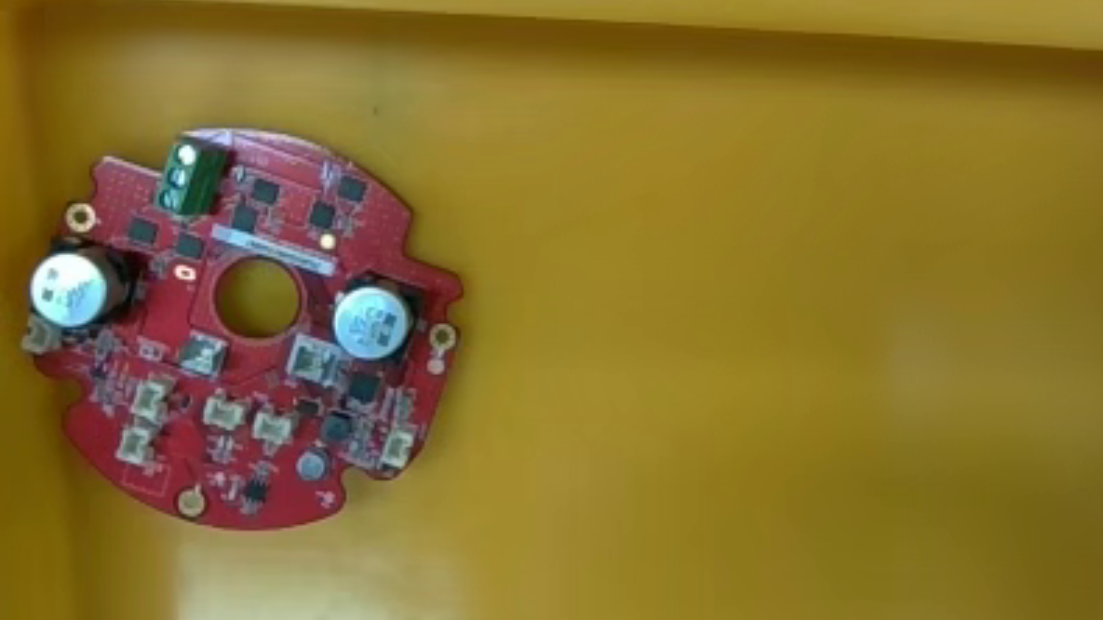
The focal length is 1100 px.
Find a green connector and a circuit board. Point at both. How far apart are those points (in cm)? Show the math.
Green connector: pixel (194, 177), depth ≈ 23.4 cm
Circuit board: pixel (166, 400), depth ≈ 24.6 cm
Offset in the image plane ≈ 5.1 cm
Depth offset = 24.6 − 23.4 = 1.2 cm
Straight-line distance = √(offset in the image plane² + depth offset²) = √(5.1² + 1.2²) = 5.2 cm
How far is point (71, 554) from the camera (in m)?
0.27
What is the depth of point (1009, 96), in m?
0.25
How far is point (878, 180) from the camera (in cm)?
25.4
